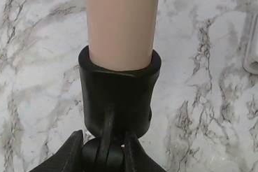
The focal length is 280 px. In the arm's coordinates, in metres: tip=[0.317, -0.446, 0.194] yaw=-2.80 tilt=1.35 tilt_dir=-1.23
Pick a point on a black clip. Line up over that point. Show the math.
Black clip: pixel (118, 90)
Going straight down, the gripper lands at: (104, 138)
Gap right in the picture ≈ 0.008 m
Gap up in the picture ≈ 0.012 m
Picture right, in the arm's axes = (cos(yaw), sin(yaw)) = (cos(-2.80), sin(-2.80)) = (-0.942, -0.335)
Picture up, in the arm's axes = (-sin(yaw), cos(yaw)) = (0.335, -0.942)
Move = gap right × picture right + gap up × picture up = 0.008 × (-0.942, -0.335) + 0.012 × (0.335, -0.942) = (-0.004, -0.014) m
Goal = tip + move = (0.317, -0.446) + (-0.004, -0.014) = (0.313, -0.460) m
Distance to move = √((-0.004)² + (-0.014)²) = 0.015 m
Lined up before the move (within 0.02 m)? 0.015 < 0.02, so yes
